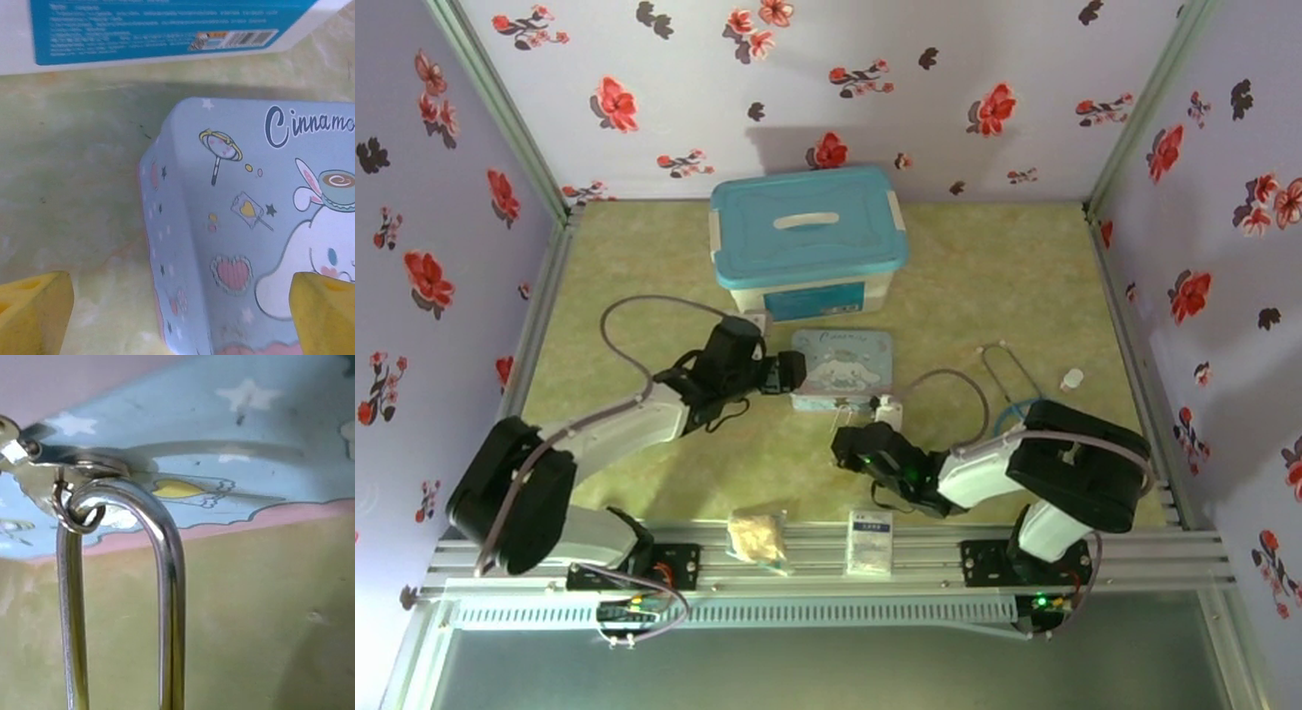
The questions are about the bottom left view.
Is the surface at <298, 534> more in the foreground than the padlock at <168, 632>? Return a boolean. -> False
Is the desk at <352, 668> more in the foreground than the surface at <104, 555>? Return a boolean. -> True
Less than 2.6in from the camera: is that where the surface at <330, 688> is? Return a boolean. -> False
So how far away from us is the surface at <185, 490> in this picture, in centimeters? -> 8.5cm
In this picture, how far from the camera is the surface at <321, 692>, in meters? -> 0.086m
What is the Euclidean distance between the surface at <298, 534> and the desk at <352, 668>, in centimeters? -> 2.9cm
